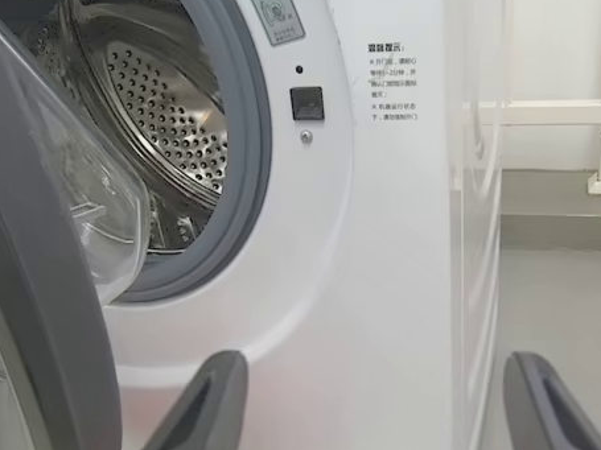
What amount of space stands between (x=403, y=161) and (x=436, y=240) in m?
0.059

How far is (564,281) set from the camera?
1.140 meters

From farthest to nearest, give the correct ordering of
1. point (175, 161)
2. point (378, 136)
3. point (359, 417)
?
1. point (175, 161)
2. point (359, 417)
3. point (378, 136)

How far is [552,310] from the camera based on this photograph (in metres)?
1.046

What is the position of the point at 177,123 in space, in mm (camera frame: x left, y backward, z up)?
(162, -910, 132)

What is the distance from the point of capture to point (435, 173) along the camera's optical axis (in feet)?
1.397

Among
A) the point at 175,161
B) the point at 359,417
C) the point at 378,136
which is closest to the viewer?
the point at 378,136

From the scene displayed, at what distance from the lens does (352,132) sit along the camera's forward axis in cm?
43.6

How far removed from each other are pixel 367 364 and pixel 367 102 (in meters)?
0.204

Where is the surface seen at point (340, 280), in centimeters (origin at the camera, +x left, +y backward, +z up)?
(-2.9, -48.1, -4.2)

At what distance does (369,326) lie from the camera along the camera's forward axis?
488 millimetres

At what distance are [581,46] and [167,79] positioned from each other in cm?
81.8

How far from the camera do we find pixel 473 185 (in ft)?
1.785

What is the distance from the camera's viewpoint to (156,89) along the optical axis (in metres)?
0.915

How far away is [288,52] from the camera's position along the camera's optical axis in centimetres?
44.6

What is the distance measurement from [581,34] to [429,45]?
1010mm

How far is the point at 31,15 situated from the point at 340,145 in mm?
535

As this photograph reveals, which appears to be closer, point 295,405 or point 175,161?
point 295,405

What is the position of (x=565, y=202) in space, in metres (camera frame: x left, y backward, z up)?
(-0.524, -1.265, 0.045)

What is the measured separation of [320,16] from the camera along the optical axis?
1.402 ft

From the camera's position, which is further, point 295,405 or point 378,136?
point 295,405
